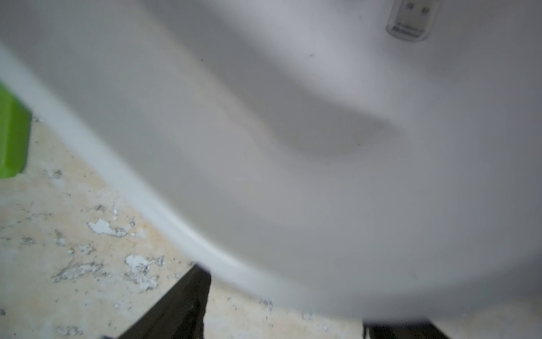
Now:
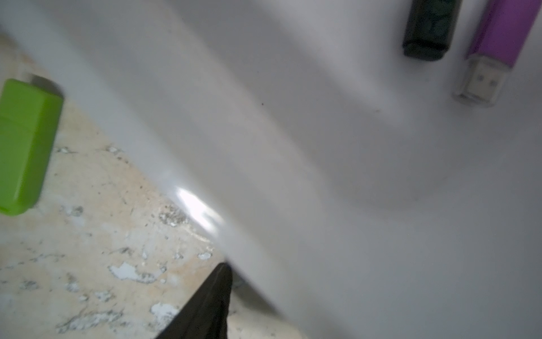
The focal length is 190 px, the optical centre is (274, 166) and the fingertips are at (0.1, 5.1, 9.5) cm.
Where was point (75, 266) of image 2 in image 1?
[61, 223]
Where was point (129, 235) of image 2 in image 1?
[101, 194]
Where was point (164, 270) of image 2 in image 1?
[133, 224]
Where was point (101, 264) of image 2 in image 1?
[81, 220]
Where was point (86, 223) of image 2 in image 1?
[65, 184]
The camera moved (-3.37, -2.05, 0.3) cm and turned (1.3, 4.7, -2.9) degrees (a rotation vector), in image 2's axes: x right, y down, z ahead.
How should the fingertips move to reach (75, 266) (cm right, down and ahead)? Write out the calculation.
Match in image 1: (61, 223)
Lens distortion: small
With the camera's turn undone = (61, 223) rotated by (-1.3, -4.7, 2.9) degrees = (17, 222)
Shift in x = 17 - 75 = -58 px
Pixels from centre = 17 - 274 = -257 px
Depth = (focal length * move right - pixels from centre * move ahead) / shift = (190 * (-3.37) - (-257) * 0.3) / (-58) = (-640.3 - (-77.1)) / (-58) = -563.2 / (-58) = 9.7 cm
Right of the camera ~ -10.2 cm
Down from the camera ~ 4.7 cm
From the fingertips = (right, down, depth) - fingertips = (-10.2, 4.7, 9.7) - (0.1, 5.1, 9.5) = (-10.3, -0.4, 0.2) cm
Between the fingers? no
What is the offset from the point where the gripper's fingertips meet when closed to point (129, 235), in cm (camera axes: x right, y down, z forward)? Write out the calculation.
Match in image 1: (101, 194)
Lens distortion: small
With the camera's turn undone = (101, 194) rotated by (-1.3, -4.7, 2.9) degrees = (68, 191)
Shift in x = 68 - 129 = -61 px
Pixels from centre = 68 - 274 = -206 px
Depth = (focal length * move right - pixels from centre * move ahead) / shift = (190 * (-3.37) - (-206) * 0.3) / (-61) = (-640.3 - (-61.8)) / (-61) = -578.5 / (-61) = 9.5 cm
Right of the camera ~ -7.2 cm
Down from the camera ~ 3.2 cm
From the fingertips = (right, down, depth) - fingertips = (-7.2, 3.2, 9.5) - (0.1, 5.1, 9.5) = (-7.3, -1.9, 0.0) cm
Between the fingers? no
